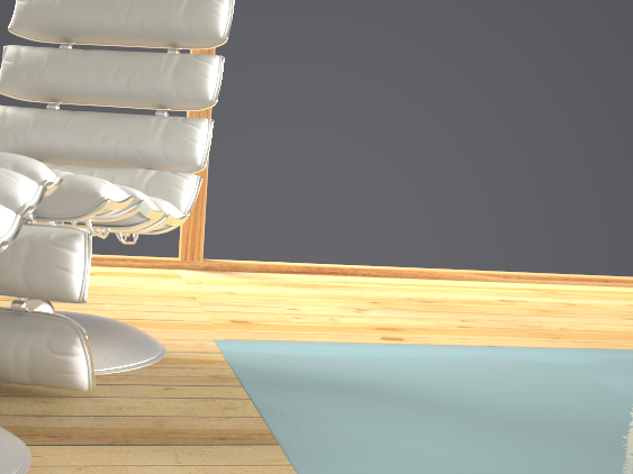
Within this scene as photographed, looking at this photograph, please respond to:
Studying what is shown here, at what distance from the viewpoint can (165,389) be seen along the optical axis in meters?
1.86

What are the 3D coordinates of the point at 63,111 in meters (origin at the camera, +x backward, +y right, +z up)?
(-2.33, -0.60, 0.30)

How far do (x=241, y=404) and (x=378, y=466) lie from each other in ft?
1.23

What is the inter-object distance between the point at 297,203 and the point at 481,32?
0.95 metres

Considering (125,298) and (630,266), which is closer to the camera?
(125,298)

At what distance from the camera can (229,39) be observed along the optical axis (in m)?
3.54

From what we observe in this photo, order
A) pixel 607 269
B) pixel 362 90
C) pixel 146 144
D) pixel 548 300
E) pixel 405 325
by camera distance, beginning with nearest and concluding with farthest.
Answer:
pixel 146 144 < pixel 405 325 < pixel 548 300 < pixel 362 90 < pixel 607 269

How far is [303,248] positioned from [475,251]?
68cm

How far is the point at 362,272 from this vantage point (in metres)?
3.72

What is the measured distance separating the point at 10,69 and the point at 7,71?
0.03ft

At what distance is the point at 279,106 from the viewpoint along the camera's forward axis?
361 cm

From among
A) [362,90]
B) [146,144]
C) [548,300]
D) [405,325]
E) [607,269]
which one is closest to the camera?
[146,144]

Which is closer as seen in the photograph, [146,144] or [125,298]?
[146,144]

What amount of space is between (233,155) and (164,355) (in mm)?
1548

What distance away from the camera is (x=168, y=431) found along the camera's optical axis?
1.59 meters

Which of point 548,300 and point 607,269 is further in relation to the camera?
point 607,269

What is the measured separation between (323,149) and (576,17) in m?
1.11

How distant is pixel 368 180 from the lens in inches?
146

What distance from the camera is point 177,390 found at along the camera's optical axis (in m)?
1.86

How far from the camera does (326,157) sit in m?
3.67

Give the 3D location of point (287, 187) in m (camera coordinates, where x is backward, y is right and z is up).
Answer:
(-3.65, -0.11, 0.18)

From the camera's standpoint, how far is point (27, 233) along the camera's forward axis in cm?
169

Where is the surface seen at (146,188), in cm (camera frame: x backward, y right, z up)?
(-219, -37, 11)
